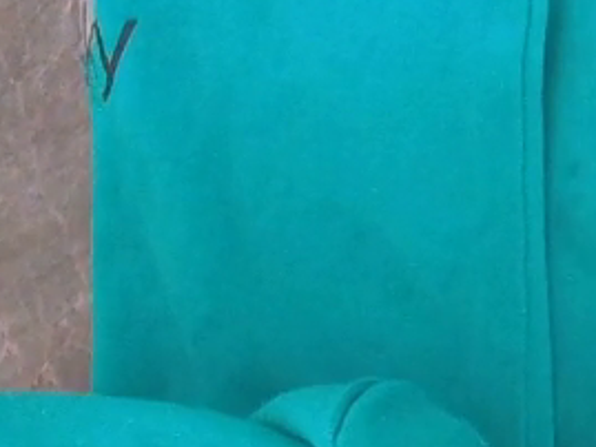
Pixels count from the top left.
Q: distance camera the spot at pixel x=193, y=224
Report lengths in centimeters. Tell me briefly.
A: The spot at pixel x=193, y=224 sits about 22.1 centimetres away.
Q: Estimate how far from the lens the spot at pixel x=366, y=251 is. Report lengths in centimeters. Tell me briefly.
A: 19.4 centimetres, roughly.
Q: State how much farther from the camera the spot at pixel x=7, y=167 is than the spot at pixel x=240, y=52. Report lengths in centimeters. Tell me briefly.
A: Around 5.7 centimetres, I think.
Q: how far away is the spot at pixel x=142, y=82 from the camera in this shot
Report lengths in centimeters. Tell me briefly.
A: I'd estimate 23.1 centimetres.
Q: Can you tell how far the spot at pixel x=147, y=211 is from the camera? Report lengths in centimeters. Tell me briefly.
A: Roughly 23.1 centimetres from the viewpoint.
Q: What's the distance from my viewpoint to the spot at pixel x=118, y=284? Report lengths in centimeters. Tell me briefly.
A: 23.9 centimetres from the camera.
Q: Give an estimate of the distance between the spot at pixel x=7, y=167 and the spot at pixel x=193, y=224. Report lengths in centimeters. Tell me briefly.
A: Around 8.2 centimetres.
